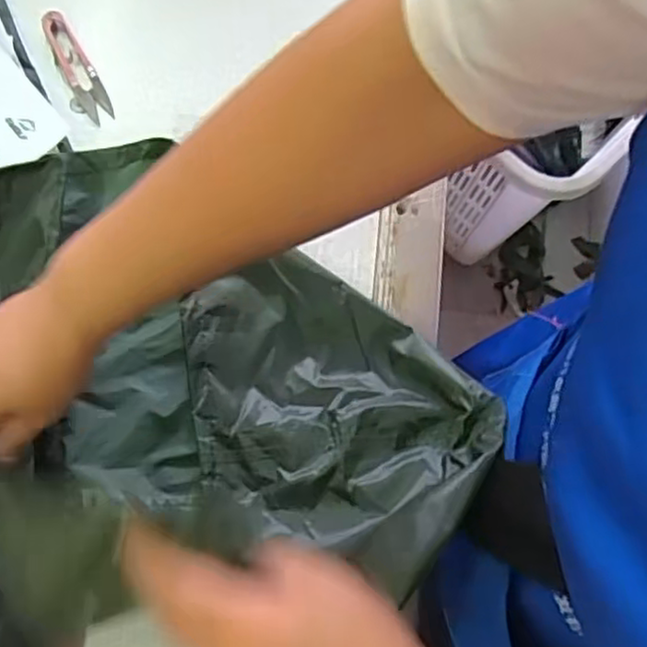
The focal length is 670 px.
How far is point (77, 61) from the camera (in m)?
0.522
